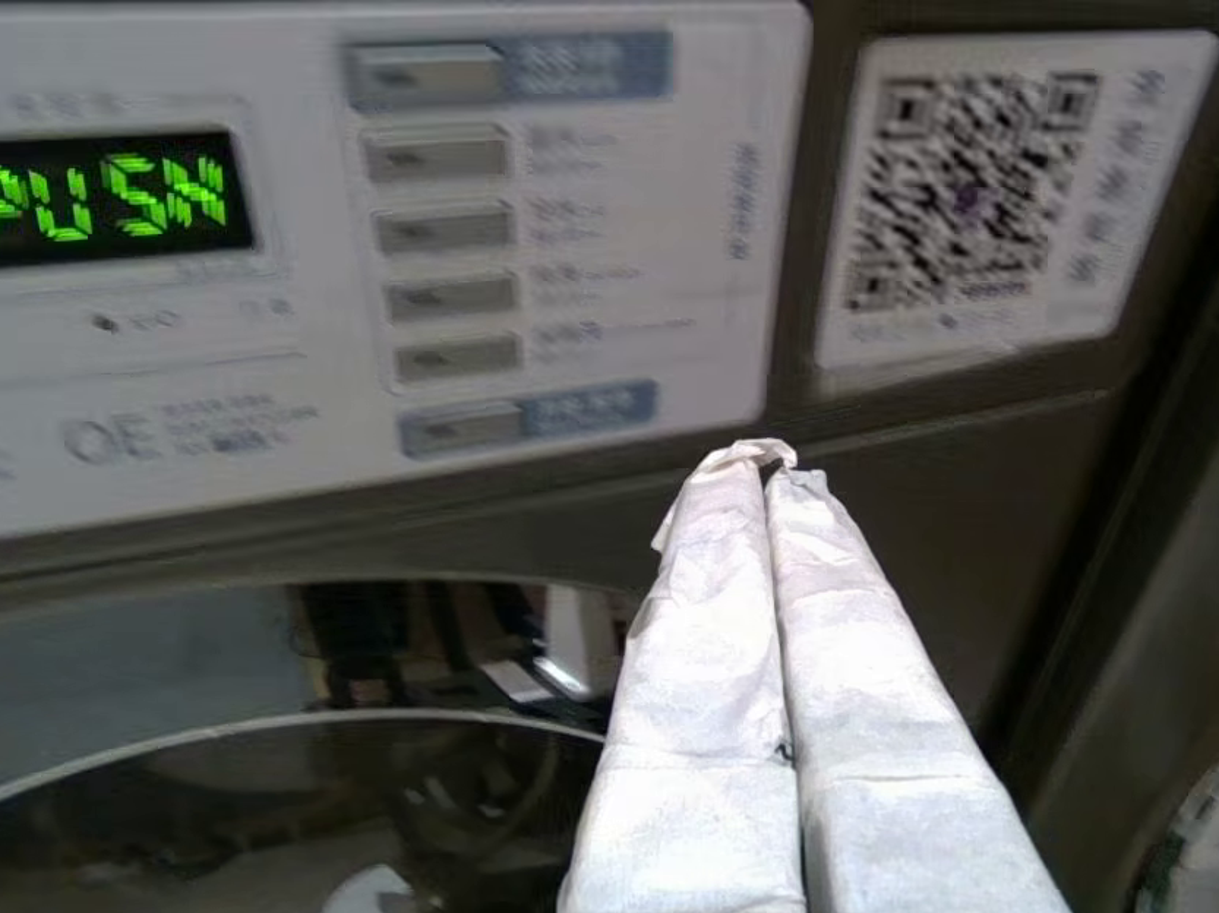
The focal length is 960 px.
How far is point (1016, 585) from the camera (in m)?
0.363
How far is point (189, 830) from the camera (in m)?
0.295
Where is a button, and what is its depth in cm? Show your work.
Position in the image: (461, 294)
Opposite edges: (389, 303), (515, 291)
Size in the image = sqrt((515 - 389)^2 + (303 - 291)^2) = 127 px
Actual size ≈ 2.6 cm
Depth = focal length * actual size / size in the image = 960 * 2.6 / 127 = 19.7 cm
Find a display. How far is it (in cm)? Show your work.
Position in the image: (0, 202)
Opposite edges: (15, 139), (21, 265)
Size in the image = sqrt((21 - 15)^2 + (265 - 139)^2) = 126 px
Actual size ≈ 2.1 cm
Depth = focal length * actual size / size in the image = 960 * 2.1 / 126 = 16.0 cm
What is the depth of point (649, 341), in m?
0.226
